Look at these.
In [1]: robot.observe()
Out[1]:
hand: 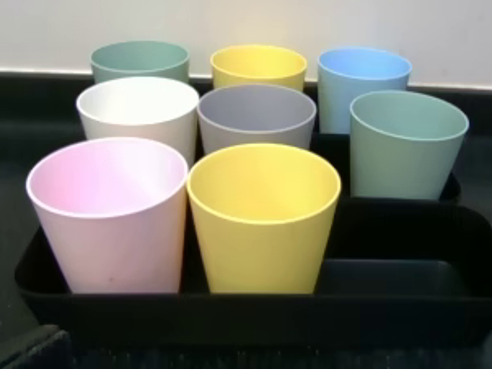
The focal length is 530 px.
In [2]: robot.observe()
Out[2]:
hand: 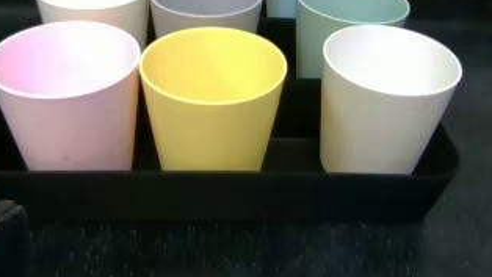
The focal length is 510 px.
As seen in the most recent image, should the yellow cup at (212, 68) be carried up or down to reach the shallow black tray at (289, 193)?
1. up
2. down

2. down

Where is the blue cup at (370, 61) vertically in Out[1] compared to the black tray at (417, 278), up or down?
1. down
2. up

2. up

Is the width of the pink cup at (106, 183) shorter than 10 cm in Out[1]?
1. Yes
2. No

1. Yes

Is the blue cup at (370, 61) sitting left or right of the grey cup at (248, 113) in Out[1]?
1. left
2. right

2. right

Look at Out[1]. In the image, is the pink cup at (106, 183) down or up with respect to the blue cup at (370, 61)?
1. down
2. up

1. down

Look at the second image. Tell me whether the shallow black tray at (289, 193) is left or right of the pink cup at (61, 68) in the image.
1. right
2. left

1. right

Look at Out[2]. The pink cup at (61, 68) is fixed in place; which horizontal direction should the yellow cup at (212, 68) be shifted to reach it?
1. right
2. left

2. left

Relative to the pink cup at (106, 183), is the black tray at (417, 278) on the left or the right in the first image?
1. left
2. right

2. right

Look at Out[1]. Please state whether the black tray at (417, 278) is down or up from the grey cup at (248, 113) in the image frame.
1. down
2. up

1. down

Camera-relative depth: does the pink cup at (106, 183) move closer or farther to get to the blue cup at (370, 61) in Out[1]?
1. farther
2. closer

1. farther

